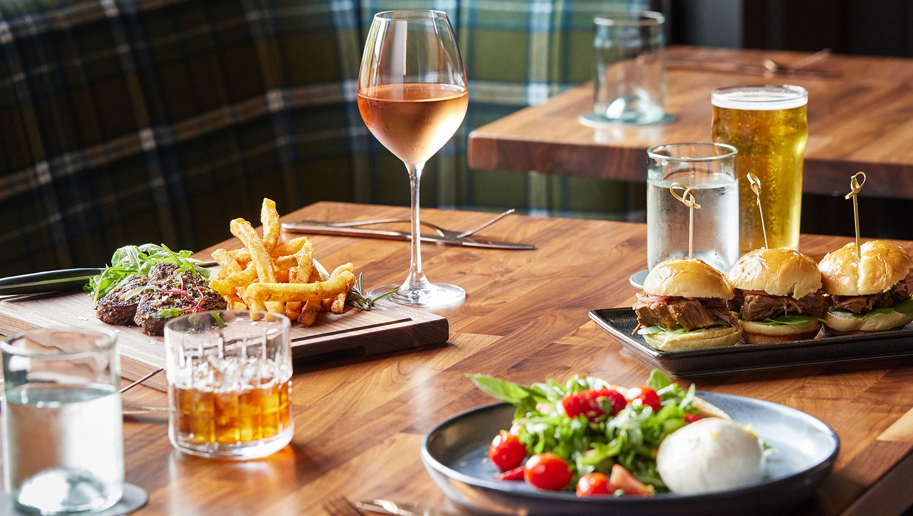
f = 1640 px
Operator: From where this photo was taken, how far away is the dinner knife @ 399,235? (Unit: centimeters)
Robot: Somewhere near 140.5 cm.
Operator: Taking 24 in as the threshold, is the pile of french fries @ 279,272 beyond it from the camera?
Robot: Yes.
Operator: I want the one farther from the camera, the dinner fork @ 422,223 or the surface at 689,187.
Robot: The dinner fork @ 422,223 is the more distant one.
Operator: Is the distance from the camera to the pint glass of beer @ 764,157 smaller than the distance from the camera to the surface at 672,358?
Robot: No.
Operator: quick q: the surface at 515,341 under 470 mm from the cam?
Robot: No.
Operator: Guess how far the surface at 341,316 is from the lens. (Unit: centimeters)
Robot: It's roughly 114.0 cm from the lens.
